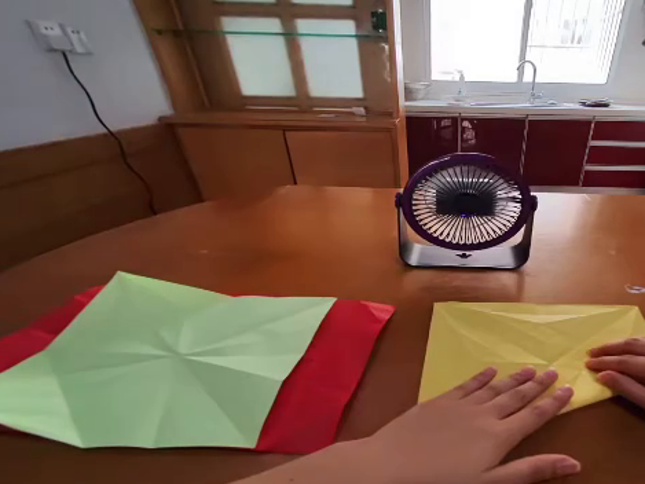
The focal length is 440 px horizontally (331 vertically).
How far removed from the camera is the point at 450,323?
1.291 feet

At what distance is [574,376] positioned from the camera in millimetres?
297

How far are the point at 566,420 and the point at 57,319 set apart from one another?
1.488 ft

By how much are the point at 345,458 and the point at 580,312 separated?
0.29m

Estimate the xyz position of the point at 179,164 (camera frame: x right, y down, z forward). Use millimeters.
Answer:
(-496, -376, 1958)

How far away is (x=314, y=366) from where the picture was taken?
14.08 inches

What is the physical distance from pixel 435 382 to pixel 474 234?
257 mm

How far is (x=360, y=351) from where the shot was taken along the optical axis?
36.7 cm

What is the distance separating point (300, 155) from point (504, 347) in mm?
1616

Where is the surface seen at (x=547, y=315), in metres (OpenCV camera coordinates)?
(0.214, 0.094, 0.383)

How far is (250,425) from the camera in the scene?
1.016ft

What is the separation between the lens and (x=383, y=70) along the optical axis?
5.758 feet

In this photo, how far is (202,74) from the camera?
2.06 meters

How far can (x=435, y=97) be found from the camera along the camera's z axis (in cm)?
323.7

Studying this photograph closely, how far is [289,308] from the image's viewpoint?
0.46m

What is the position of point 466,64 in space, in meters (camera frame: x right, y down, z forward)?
(1.046, -1.735, 3.234)

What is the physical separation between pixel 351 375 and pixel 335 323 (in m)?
0.09
